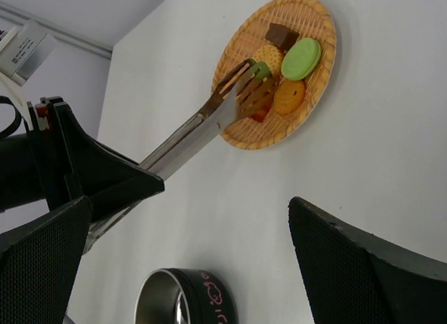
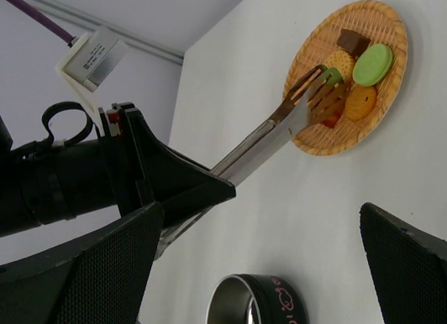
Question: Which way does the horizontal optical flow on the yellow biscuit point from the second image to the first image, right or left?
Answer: Left.

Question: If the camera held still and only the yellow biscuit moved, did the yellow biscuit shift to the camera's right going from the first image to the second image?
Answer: Yes.

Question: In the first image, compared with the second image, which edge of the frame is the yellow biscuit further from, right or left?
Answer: Right.

